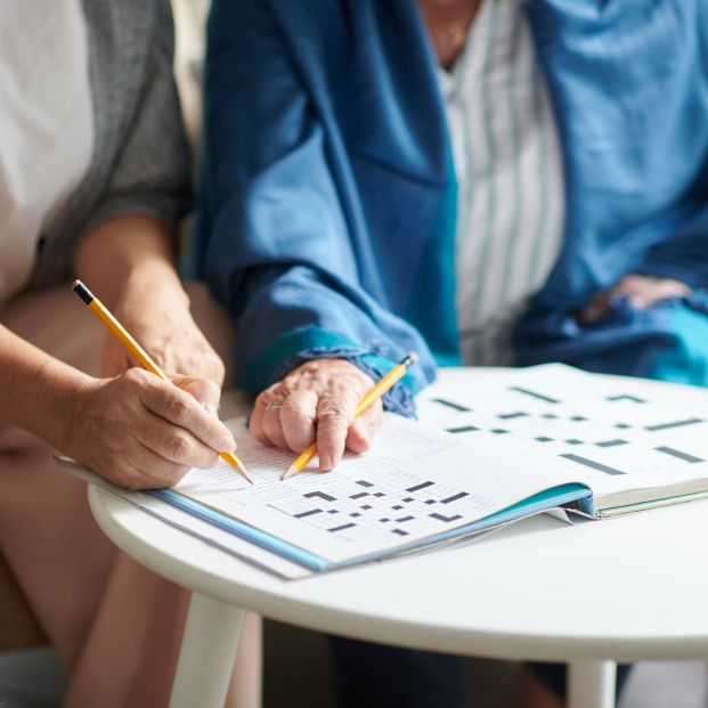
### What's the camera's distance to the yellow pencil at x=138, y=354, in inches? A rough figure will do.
41in

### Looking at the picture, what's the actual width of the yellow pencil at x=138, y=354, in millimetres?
7mm

